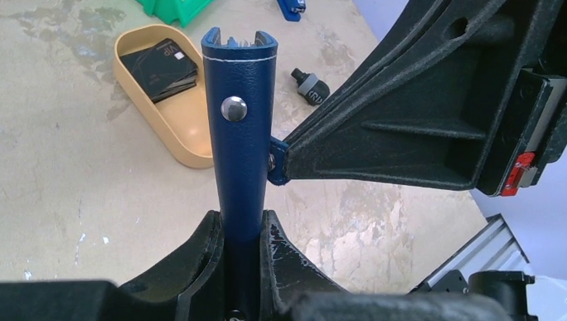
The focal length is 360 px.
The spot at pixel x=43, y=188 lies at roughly 0.34 m from the camera.
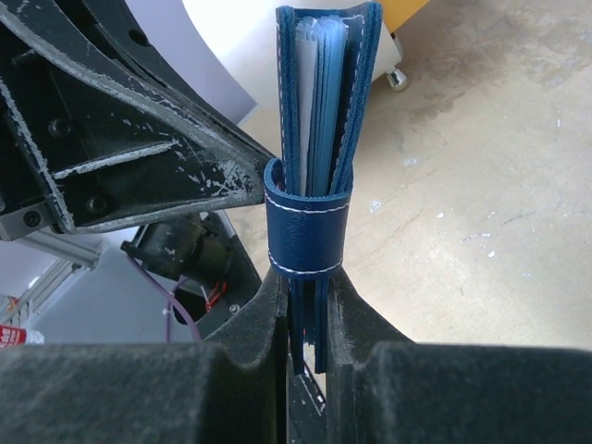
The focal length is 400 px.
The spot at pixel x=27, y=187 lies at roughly 0.16 m from the camera.
